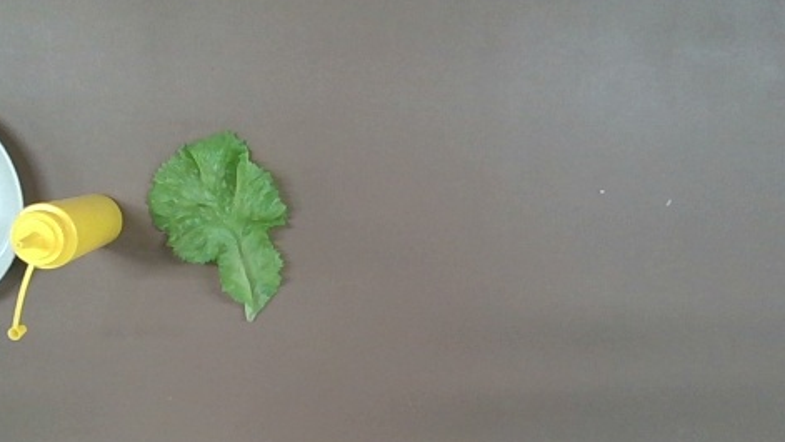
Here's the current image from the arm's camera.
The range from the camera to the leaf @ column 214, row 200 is 58.0 cm.
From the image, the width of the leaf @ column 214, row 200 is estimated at 14.1 cm.
